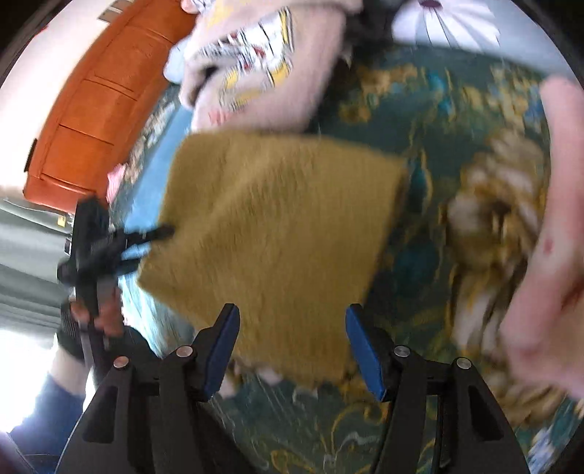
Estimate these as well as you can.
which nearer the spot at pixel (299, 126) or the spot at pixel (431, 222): the spot at pixel (431, 222)
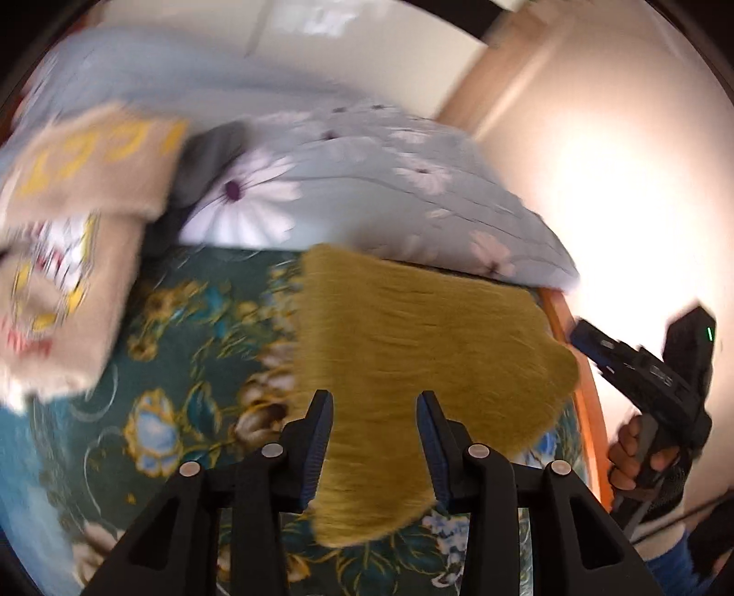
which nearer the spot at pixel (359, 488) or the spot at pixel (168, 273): the spot at pixel (359, 488)
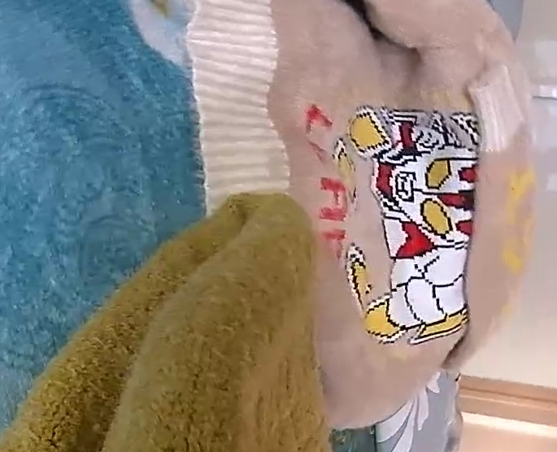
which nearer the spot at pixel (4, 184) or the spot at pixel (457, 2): the spot at pixel (4, 184)
